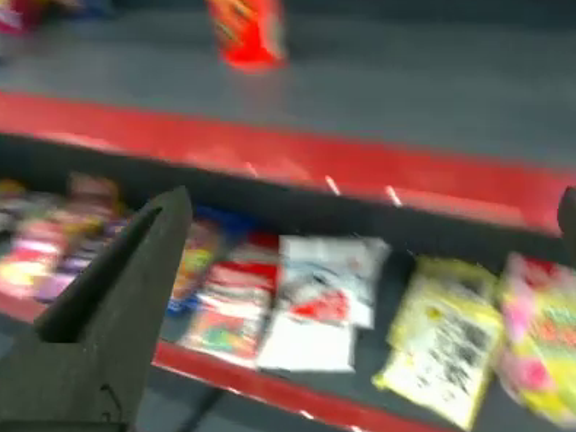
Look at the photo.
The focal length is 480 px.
**Question:** depth from camera for the red can at (x=241, y=10)
No need to be exact.
**Answer:** 0.48 m

**Question:** Who is nearer to the camera, the spot at pixel (x=137, y=175) or the spot at pixel (x=535, y=48)?
**Answer:** The spot at pixel (x=535, y=48)

**Question:** What distance separates the spot at pixel (x=207, y=5) from the camera? No need to be exact.
**Answer:** 0.72 m

